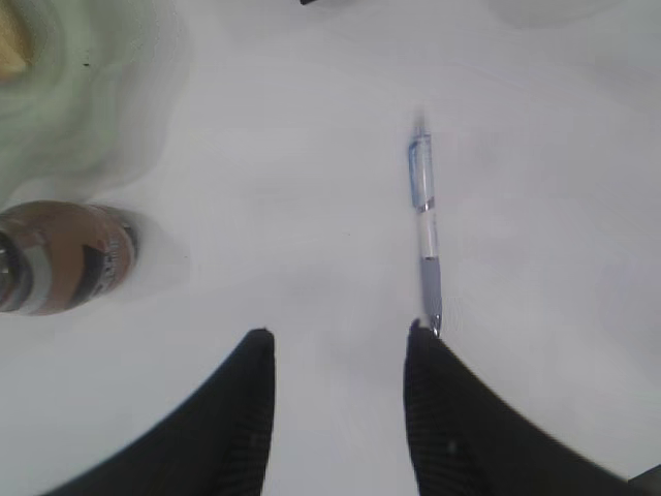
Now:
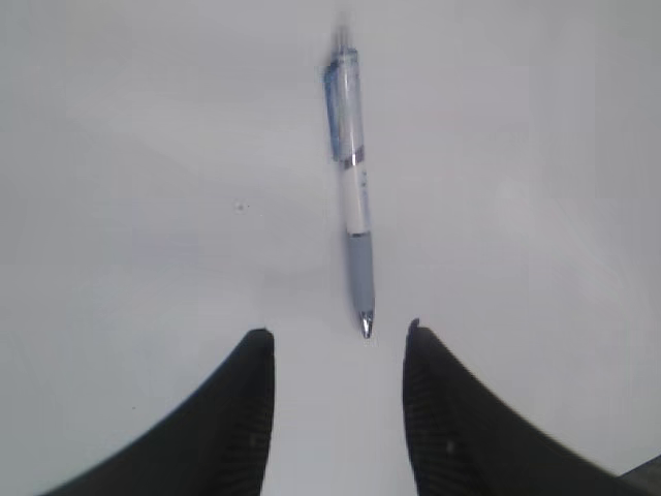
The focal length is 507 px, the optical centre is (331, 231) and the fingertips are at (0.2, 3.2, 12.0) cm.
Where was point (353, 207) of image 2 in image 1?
[426, 239]
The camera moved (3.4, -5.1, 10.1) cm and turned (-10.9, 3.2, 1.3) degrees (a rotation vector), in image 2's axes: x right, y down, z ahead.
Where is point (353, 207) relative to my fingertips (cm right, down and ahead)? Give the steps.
Same point in image 1: (426, 239)
Lens distortion: small
Without the rotation = (426, 239) rotated by (10.9, -3.2, -1.3) degrees = (397, 140)
Shift in y = 140 - 207 = -67 px
Pixels from centre = 140 - 231 = -91 px
Depth = (focal length * move down - pixels from centre * move ahead) / shift = (507 * (-5.1) - (-91) * 10.1) / (-67) = (-2585.7 - (-919.1)) / (-67) = -1666.6 / (-67) = 24.9 cm
Right of the camera = (x - centre x) * depth / focal length = (353 - 331) * 24.9 / 507 = 1.1 cm
Down from the camera = (y - centre y) * depth / focal length = (207 - 231) * 24.9 / 507 = -1.2 cm
Offset = (right, down, depth) - fingertips = (1.1, -1.2, 24.9) - (0.2, 3.2, 12.0) = (0.9, -4.4, 12.9) cm
Between the fingers? no
